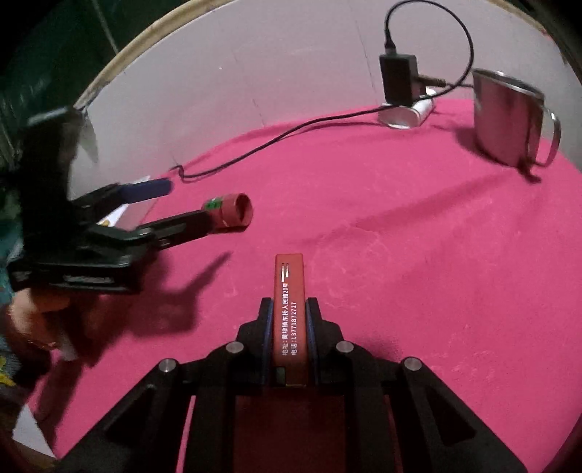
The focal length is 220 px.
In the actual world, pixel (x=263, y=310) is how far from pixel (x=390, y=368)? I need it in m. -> Approx. 0.065 m.
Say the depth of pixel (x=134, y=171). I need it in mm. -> Approx. 394 mm.
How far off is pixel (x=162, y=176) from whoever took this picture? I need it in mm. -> Approx. 396 mm.
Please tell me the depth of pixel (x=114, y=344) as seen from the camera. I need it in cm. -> Approx. 16.1 cm.
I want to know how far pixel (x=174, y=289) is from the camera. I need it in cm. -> Approx. 18.0 cm.
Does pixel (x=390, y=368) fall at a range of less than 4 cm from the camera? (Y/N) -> N.
